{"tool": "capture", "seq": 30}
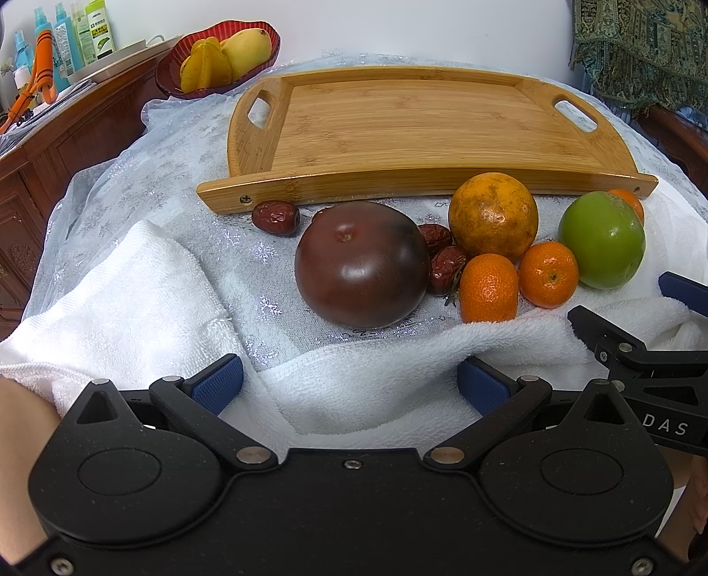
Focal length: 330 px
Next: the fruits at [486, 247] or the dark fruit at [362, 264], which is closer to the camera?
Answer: the dark fruit
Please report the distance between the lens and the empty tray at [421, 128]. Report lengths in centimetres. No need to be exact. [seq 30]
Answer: 26 cm
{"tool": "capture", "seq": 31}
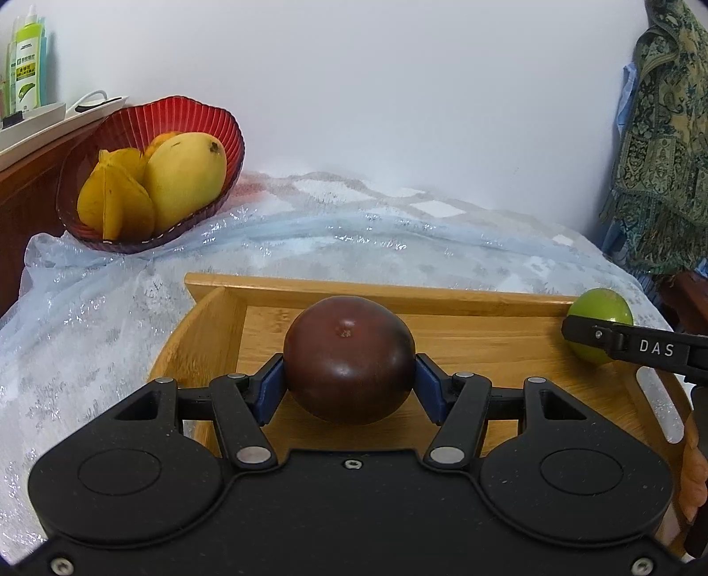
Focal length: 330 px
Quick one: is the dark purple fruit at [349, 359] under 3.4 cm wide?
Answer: no
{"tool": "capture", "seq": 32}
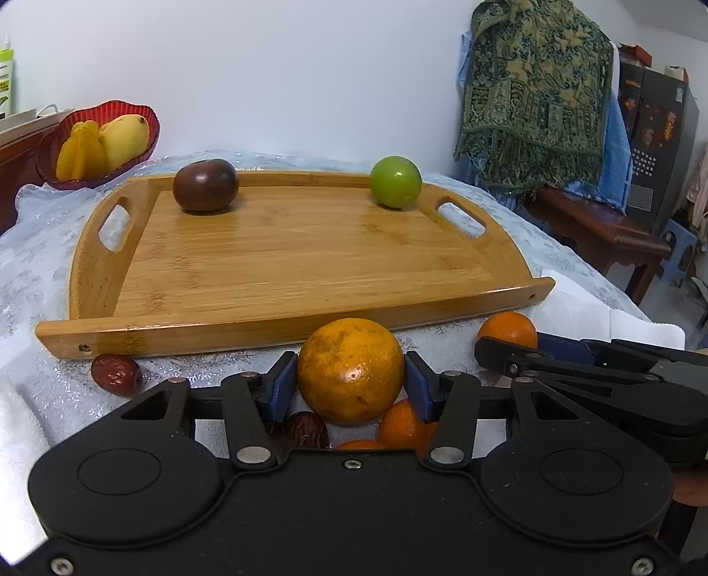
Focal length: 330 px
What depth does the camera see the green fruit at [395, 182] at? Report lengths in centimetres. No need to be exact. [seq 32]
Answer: 34 cm
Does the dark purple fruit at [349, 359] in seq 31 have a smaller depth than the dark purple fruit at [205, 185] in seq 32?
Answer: yes
